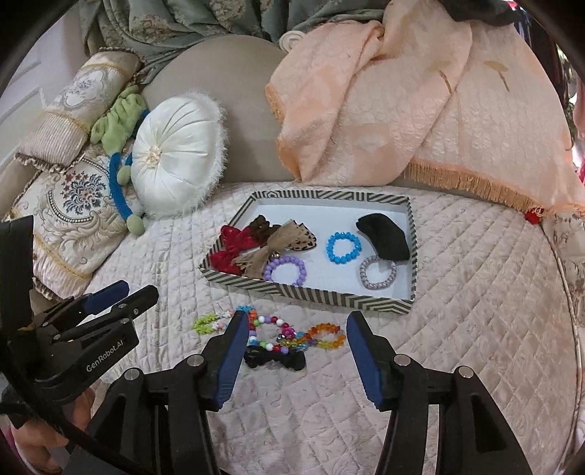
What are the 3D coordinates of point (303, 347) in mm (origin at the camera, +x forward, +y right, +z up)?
(255, 11, -105)

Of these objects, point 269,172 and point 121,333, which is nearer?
point 121,333

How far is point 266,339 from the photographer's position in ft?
0.922

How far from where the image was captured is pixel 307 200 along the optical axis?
0.452 m

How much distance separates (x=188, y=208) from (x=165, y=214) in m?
0.090

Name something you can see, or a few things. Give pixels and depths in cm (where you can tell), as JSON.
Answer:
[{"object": "blue bead bracelet", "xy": [343, 247]}, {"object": "black pouch", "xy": [386, 233], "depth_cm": 31.3}, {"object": "orange bead bracelet", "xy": [325, 336]}, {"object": "striped tray", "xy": [311, 292], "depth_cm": 28.7}, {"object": "tan bow", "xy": [281, 241], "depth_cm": 34.7}, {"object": "grey coil hair tie", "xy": [377, 272]}]

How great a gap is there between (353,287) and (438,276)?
135 mm

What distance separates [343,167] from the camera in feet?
1.558

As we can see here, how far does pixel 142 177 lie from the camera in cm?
54.2

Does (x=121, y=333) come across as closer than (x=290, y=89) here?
Yes

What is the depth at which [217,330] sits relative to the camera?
302mm

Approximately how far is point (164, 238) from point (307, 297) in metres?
0.418

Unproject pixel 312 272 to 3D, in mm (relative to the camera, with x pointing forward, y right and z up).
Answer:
(342, 28, -20)

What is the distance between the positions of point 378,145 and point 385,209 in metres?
0.140

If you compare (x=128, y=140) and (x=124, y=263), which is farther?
(x=128, y=140)

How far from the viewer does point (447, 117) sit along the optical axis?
299mm

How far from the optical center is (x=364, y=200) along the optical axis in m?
0.407

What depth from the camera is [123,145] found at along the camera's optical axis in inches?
22.72
